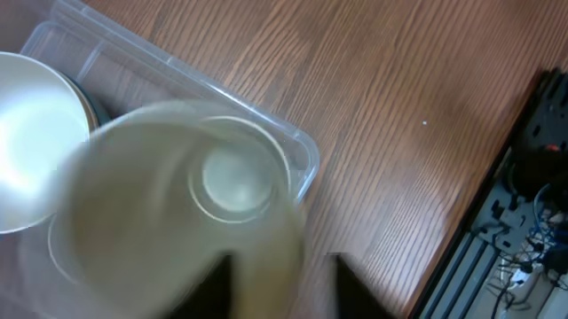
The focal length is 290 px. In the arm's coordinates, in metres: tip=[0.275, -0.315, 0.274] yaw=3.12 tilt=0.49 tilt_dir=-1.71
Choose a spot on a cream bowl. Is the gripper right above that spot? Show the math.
Cream bowl: at (26, 133)
Where the gripper would land: (270, 192)
Error right in the picture ≈ -0.276 m
Error up in the picture ≈ 0.068 m
Picture right, in the arm's axes = (cos(yaw), sin(yaw)) = (cos(3.12), sin(3.12)) = (-1.000, 0.022)
Picture up, in the arm's axes = (-sin(yaw), cos(yaw)) = (-0.022, -1.000)
Move = error right × picture right + error up × picture up = -0.276 × (-1.000, 0.022) + 0.068 × (-0.022, -1.000) = (0.275, -0.074) m
Goal = tip + move = (0.275, -0.315) + (0.275, -0.074) = (0.550, -0.389) m
Distance to move = √(0.275² + (-0.074)²) = 0.285 m
Lined up (within 0.02 m)? 0.285 ≥ 0.02, so no
